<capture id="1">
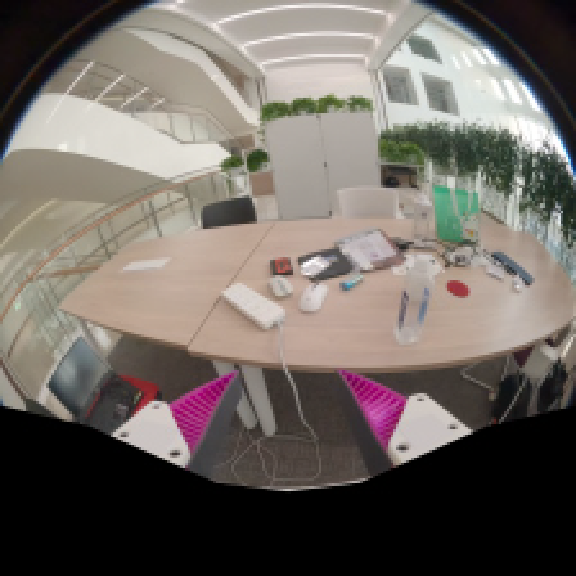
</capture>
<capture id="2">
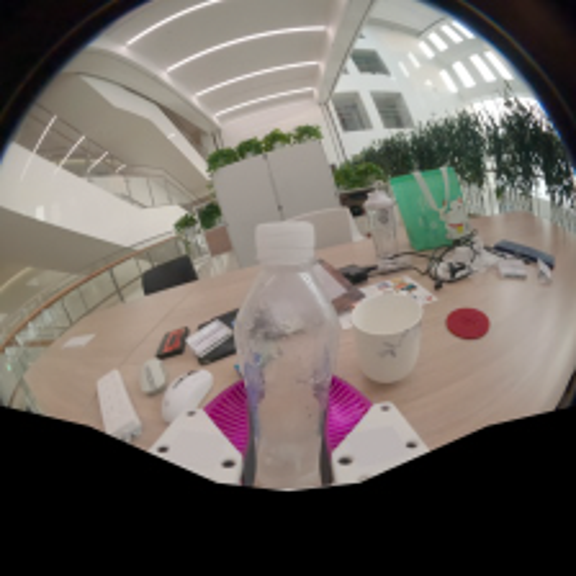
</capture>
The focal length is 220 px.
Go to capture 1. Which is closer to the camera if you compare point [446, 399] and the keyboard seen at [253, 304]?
It's the keyboard seen at [253, 304].
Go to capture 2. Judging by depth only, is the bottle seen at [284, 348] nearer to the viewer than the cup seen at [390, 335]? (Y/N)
Y.
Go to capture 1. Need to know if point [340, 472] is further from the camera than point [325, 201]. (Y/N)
N.
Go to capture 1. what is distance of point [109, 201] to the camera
Estimated at 253 cm.
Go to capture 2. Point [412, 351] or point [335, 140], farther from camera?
Point [335, 140], by depth.
